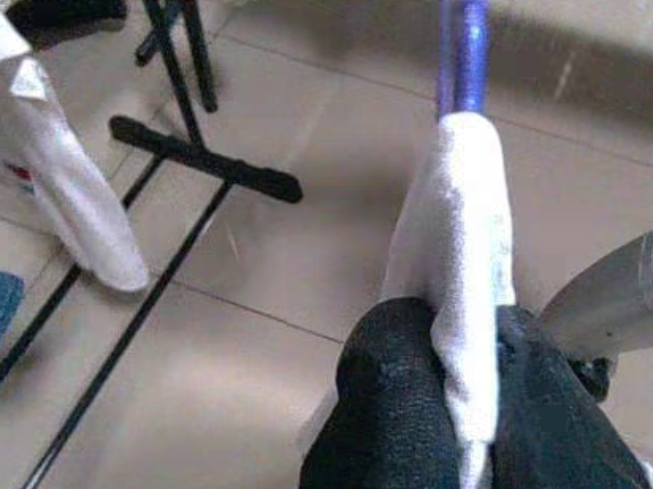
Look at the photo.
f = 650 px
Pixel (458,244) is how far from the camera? 2.9 inches
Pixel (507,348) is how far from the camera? 2.8 inches
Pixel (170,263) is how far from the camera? 42.2 inches
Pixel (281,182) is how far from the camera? 44.5 inches
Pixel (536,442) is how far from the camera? 2.4 inches
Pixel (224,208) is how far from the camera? 44.7 inches
